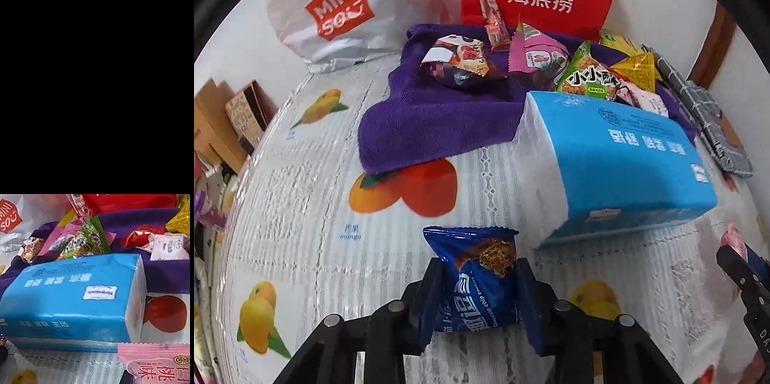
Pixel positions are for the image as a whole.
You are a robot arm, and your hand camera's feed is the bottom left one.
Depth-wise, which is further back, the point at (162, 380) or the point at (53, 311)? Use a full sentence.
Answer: Between the point at (162, 380) and the point at (53, 311), the one lying at greater depth is the point at (53, 311).
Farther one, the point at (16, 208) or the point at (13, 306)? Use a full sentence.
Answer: From the camera's viewpoint, the farther of the point at (16, 208) and the point at (13, 306) is the point at (16, 208).
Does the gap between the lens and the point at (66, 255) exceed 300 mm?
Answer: No.
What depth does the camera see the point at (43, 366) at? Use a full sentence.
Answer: The point at (43, 366) is at a depth of 188 mm.
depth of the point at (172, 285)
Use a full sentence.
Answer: In this image, the depth of the point at (172, 285) is roughly 204 mm.
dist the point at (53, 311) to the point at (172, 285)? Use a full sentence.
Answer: The point at (53, 311) and the point at (172, 285) sit about 130 mm from each other.
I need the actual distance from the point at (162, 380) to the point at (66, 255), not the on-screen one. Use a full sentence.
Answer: The Euclidean distance from the point at (162, 380) to the point at (66, 255) measures 188 mm.
